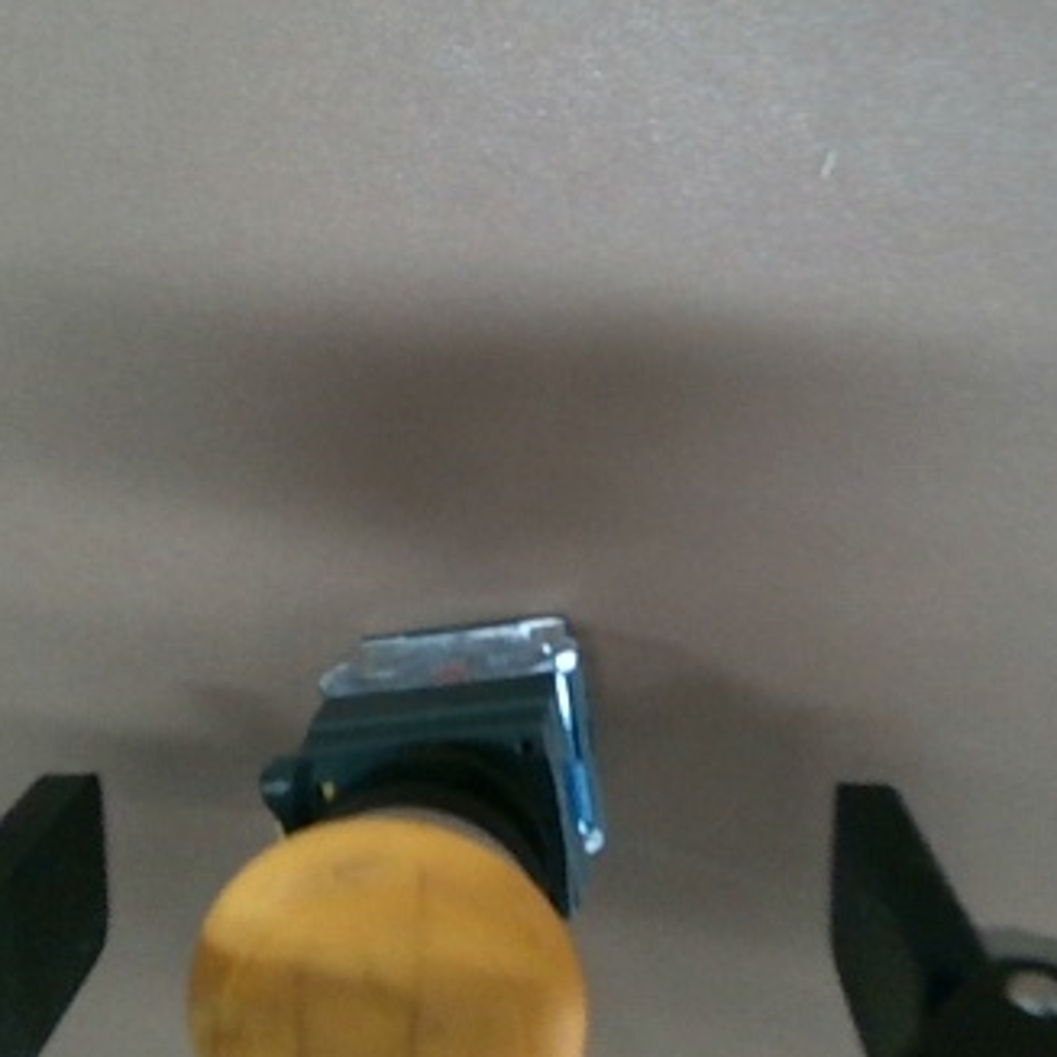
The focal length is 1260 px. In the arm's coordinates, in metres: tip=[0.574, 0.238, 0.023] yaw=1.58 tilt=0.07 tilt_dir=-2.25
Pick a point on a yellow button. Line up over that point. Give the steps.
Yellow button: at (386, 984)
Where the gripper would land: (481, 815)
Offset right in the image ≈ -0.003 m
Offset up in the image ≈ 0.004 m
Image right, in the arm's axes = (cos(yaw), sin(yaw)) = (cos(1.58), sin(1.58)) = (-0.009, 1.000)
Image up, in the arm's axes = (-sin(yaw), cos(yaw)) = (-1.000, -0.009)
Move = offset right × image right + offset up × image up = -0.003 × (-0.009, 1.000) + 0.004 × (-1.000, -0.009) = (-0.004, -0.003) m
Target = tip + move = (0.574, 0.238) + (-0.004, -0.003) = (0.570, 0.235) m
Length of the move = √((-0.004)² + (-0.003)²) = 0.005 m
Lined up before moving (within 0.02 m)? 0.005 < 0.02, so yes
